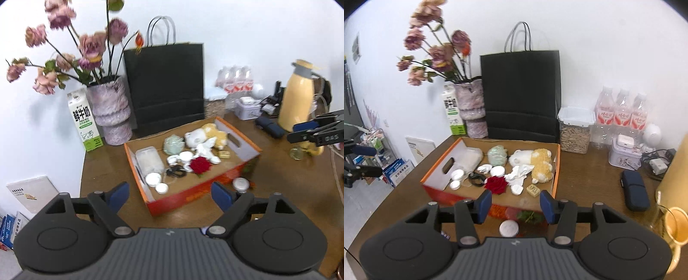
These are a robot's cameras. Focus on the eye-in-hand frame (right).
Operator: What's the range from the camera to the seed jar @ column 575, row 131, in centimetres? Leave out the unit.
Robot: 46.2
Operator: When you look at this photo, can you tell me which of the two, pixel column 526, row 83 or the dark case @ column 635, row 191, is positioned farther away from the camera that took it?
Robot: pixel column 526, row 83
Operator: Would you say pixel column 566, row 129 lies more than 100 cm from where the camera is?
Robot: Nope.
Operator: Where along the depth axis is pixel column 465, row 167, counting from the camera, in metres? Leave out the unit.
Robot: 0.459
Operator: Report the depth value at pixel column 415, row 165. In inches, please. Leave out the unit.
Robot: 54.4
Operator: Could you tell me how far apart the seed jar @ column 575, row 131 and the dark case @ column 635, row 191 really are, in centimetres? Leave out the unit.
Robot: 25.0
